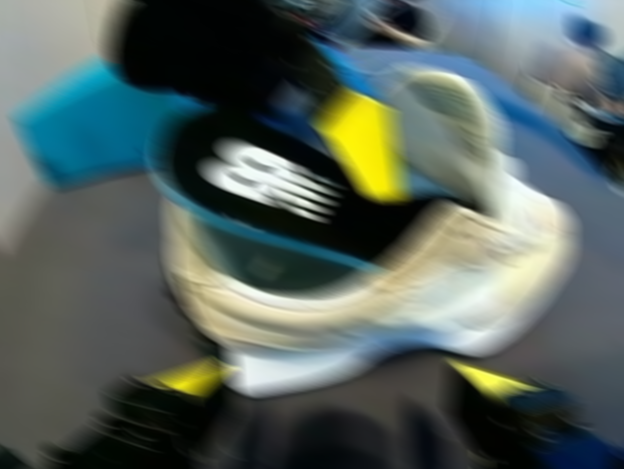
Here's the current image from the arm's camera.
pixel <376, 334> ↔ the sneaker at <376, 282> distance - 0.04 m.
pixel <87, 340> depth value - 0.20 m.
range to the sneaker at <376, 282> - 0.12 m.
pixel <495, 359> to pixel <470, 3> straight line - 2.21 m.
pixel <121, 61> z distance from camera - 0.11 m.
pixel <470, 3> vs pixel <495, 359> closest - Pixel <495, 359>.
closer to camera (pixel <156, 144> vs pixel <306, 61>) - Pixel <306, 61>.
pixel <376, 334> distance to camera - 0.14 m.
